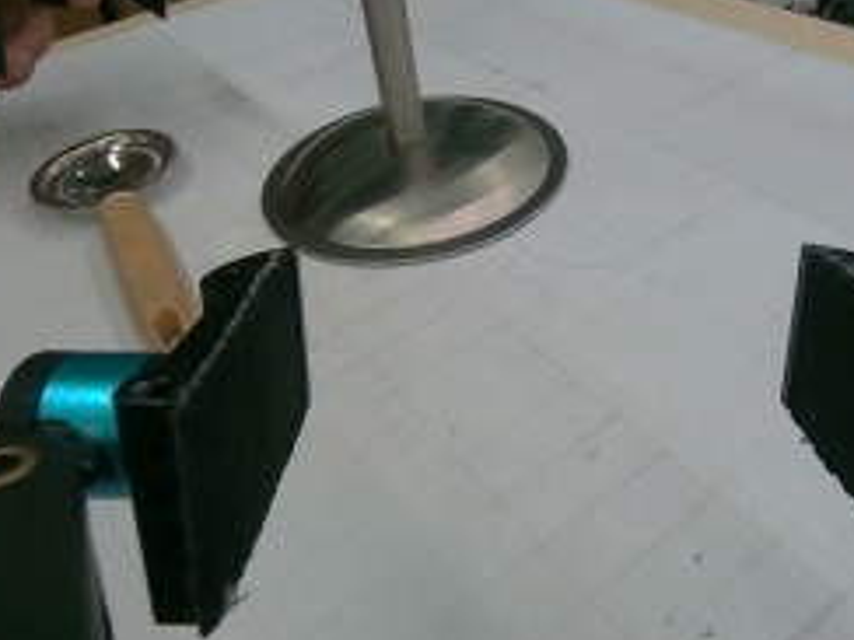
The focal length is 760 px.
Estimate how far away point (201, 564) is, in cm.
7.0
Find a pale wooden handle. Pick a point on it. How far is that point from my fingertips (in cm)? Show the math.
Where the fingertips would meet: at (528, 313), depth ≈ 11.2 cm
Pale wooden handle: at (152, 274), depth ≈ 30.1 cm
Ahead = object depth - fingertip depth = 30.1 - 11.2 = 18.9 cm
Right of the fingertips ≈ -13.4 cm
Down from the fingertips ≈ -0.4 cm
Straight-line distance = sqrt(ahead^2 + right^2 + down^2) = sqrt(18.9^2 + (-13.4)^2 + (-0.4)^2) = 23.2 cm
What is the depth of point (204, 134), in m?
0.432
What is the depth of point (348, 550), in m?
0.214
